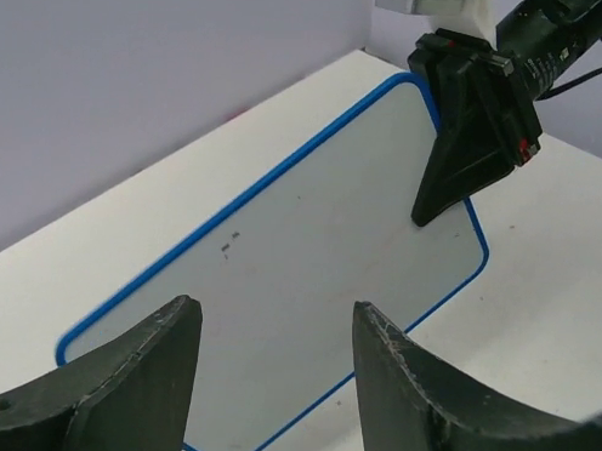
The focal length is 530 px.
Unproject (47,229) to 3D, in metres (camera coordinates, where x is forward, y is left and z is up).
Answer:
(0.735, 0.359, -0.006)

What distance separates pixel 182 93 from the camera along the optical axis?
81.2 cm

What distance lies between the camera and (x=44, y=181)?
0.712 meters

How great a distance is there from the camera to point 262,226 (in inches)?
13.64

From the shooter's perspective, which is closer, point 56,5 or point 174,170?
point 56,5

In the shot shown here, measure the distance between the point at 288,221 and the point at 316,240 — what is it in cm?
2.8

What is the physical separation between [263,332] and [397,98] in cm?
19.1

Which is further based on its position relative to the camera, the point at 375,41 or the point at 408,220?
the point at 375,41

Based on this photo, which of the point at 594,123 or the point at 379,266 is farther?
the point at 594,123

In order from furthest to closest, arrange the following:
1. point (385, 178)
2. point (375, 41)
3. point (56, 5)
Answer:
point (375, 41), point (56, 5), point (385, 178)

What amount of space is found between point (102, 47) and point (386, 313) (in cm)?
51.0

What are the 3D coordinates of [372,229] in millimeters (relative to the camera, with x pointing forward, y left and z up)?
(382, -51, -3)

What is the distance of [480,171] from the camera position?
37.5cm

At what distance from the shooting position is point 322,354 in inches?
16.50

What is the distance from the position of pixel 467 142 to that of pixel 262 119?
1.909 feet

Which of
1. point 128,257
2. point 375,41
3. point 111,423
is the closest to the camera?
point 111,423

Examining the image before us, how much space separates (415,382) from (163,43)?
29.22 inches

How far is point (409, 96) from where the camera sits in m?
0.347

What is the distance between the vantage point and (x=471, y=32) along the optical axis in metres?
0.329

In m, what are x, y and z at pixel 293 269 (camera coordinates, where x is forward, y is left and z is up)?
(0.375, 0.006, -0.032)

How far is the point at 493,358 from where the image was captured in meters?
0.581

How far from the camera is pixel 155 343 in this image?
105 millimetres

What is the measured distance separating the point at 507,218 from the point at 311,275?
44.1 centimetres
